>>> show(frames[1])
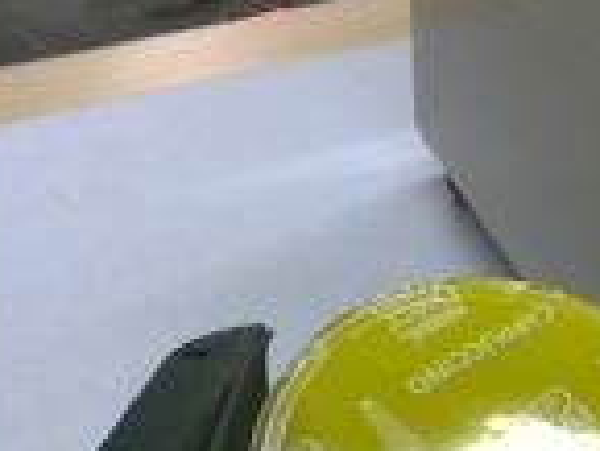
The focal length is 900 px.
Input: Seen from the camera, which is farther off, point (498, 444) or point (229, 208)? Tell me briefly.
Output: Probably point (229, 208).
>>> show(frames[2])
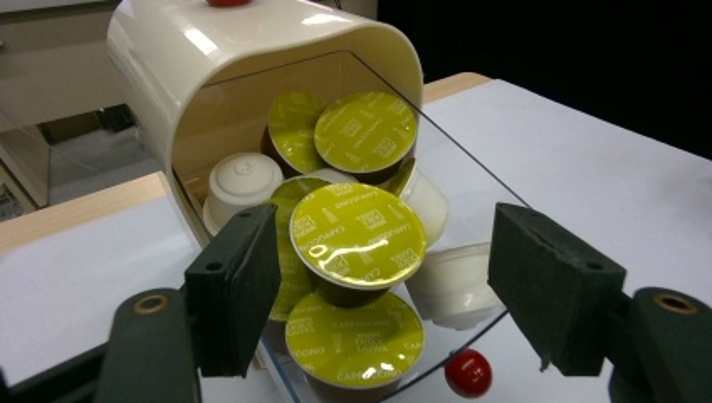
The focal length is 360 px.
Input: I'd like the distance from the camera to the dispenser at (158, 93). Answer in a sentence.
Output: That's 14.2 centimetres.
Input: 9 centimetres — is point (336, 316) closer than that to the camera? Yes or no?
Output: no
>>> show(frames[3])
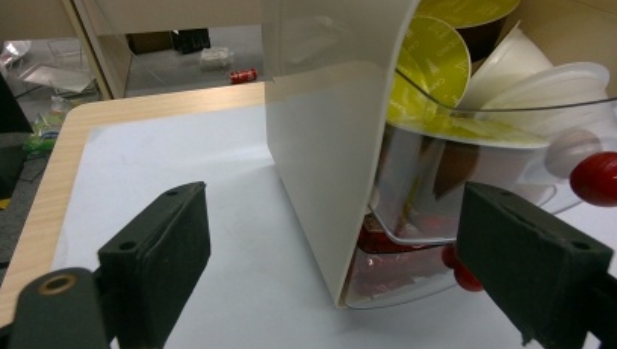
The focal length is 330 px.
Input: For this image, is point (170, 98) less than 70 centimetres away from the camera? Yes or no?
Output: yes
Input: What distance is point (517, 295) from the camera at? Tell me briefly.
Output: 7.5 centimetres.
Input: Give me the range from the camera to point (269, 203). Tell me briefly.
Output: About 27.0 centimetres.
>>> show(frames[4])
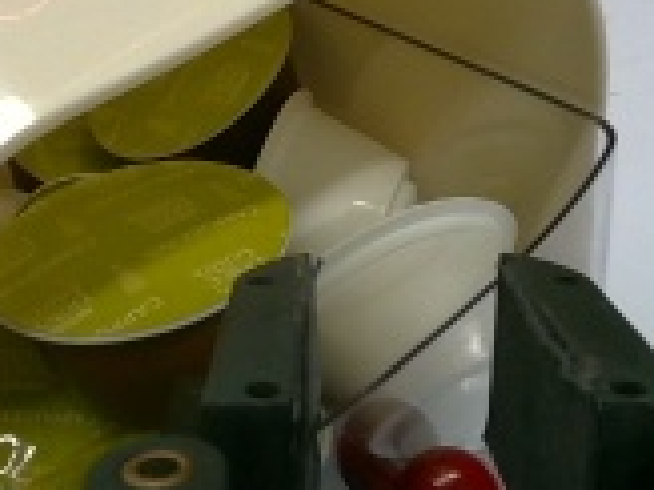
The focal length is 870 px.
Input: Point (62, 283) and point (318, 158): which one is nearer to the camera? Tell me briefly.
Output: Going with point (62, 283).
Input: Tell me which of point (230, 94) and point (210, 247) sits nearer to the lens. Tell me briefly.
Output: Closer: point (210, 247)
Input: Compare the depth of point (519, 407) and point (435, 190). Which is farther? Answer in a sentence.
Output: I think point (435, 190).
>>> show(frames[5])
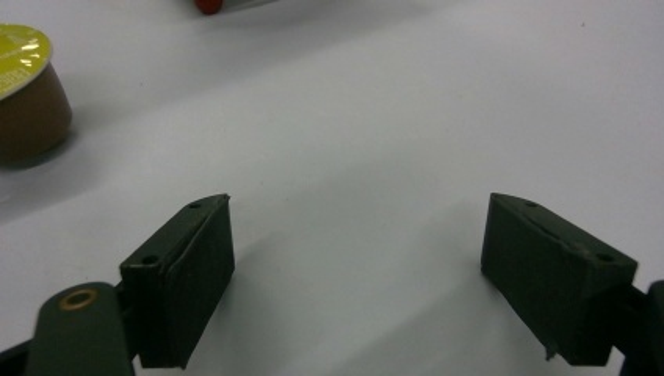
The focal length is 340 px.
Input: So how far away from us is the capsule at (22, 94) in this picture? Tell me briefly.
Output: Maybe 10.4 centimetres.
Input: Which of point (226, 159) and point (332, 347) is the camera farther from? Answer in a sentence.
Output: Point (226, 159) is more distant.
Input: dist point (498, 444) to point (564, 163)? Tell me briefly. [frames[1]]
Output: Approximately 13.7 centimetres.
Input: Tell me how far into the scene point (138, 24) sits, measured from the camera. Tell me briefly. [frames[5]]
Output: Depth: 19.1 centimetres.
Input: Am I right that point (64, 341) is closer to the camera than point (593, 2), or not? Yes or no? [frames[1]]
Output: no
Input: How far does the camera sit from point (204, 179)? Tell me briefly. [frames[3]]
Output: Around 28.8 centimetres.
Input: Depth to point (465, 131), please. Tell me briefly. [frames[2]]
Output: Looks like 49.2 centimetres.
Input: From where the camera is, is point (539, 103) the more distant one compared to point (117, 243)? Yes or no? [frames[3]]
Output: yes
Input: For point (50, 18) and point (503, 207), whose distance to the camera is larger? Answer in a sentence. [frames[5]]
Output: It's point (50, 18).
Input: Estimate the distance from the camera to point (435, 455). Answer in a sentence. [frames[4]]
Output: Its depth is about 10.7 centimetres.
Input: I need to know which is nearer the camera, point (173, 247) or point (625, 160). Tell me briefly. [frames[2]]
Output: point (173, 247)
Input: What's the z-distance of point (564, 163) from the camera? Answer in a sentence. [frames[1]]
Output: I'd say 21.3 centimetres.
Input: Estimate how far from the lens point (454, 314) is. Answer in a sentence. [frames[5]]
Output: I'd estimate 9.4 centimetres.
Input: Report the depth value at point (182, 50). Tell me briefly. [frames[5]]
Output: Somewhere near 17.4 centimetres.
